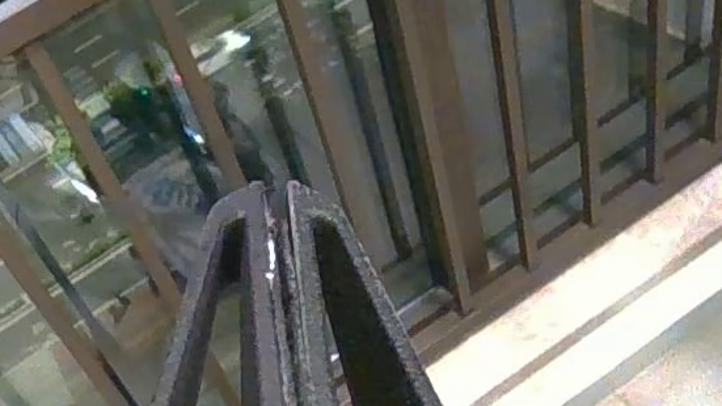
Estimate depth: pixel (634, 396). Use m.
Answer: The depth is 1.570 m.
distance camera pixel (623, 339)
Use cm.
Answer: Maybe 155.8 cm.
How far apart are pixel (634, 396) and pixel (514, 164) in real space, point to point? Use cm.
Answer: It comes to 55.4 cm.
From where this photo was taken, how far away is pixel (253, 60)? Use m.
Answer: Looks like 0.963 m.
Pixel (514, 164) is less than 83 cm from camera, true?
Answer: No.
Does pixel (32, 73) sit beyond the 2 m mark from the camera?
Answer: No.
